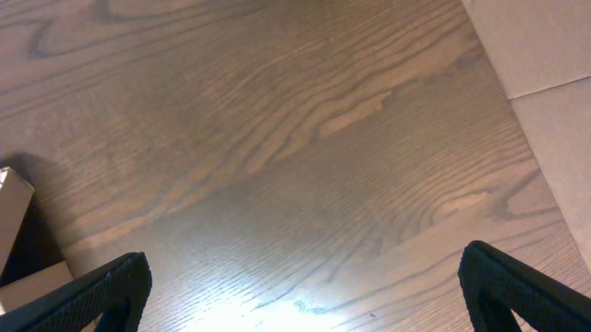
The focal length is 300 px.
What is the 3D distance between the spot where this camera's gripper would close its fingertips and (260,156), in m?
0.31

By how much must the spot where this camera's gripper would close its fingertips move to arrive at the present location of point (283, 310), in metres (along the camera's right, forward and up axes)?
(-0.013, 0.302, -0.159)

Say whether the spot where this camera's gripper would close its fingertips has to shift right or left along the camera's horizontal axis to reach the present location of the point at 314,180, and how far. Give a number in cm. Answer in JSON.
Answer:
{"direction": "right", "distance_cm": 2.9}

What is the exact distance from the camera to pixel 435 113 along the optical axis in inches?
16.58

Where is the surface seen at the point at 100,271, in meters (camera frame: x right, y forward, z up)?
(-0.050, 0.077, -0.028)

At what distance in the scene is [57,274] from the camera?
372 millimetres

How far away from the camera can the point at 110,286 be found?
0.07m

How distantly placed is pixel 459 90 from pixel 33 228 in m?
0.59

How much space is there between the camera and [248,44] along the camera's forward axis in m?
0.40

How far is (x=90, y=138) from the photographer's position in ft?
1.24

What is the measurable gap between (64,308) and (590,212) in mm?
619

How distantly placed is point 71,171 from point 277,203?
0.868 feet

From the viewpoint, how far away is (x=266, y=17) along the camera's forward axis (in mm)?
402

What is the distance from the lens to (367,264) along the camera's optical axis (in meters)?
0.41

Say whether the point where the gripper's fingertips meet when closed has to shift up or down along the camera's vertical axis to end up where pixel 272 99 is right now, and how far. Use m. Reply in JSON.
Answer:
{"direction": "up", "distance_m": 0.123}

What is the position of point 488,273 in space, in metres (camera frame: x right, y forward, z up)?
(0.053, 0.080, -0.029)

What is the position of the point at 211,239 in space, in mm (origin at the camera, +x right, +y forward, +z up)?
(-105, 390, -97)

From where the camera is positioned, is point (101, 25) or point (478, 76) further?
point (478, 76)

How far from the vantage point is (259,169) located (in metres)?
0.40

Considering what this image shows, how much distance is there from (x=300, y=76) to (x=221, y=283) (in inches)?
11.60

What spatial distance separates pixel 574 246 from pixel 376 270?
0.30 m

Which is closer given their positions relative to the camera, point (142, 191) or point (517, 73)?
point (142, 191)

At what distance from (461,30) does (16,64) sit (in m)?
0.59

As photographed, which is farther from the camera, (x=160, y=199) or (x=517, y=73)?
(x=517, y=73)

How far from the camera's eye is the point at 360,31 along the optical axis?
1.356 ft
